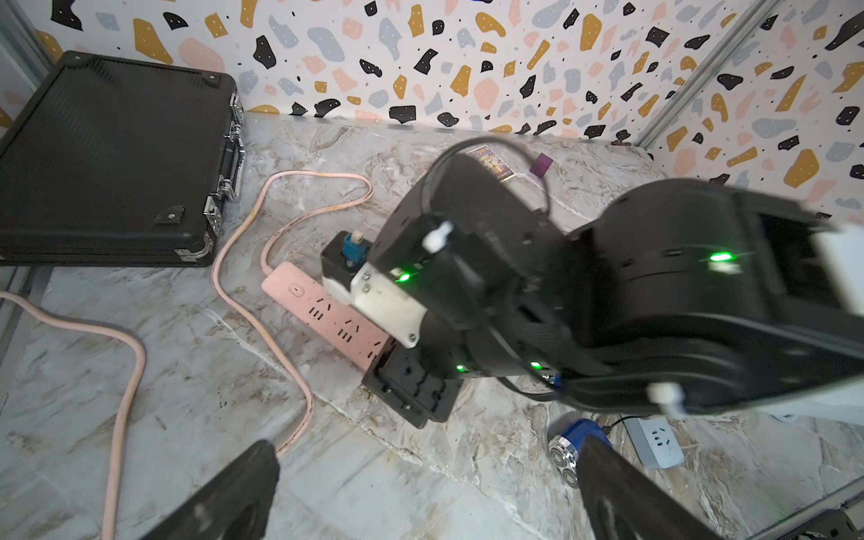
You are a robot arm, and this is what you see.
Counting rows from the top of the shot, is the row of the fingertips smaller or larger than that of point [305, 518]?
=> Smaller
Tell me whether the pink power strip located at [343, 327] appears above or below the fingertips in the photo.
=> Above
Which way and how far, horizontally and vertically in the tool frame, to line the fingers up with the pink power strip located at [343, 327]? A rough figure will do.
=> Left 95 mm; down 112 mm
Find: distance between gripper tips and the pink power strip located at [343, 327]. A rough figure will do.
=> 267 mm
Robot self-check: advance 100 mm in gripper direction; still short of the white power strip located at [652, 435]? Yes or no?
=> Yes
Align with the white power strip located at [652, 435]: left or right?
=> Right
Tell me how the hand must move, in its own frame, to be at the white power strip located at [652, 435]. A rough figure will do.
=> Right 280 mm; down 241 mm; forward 190 mm
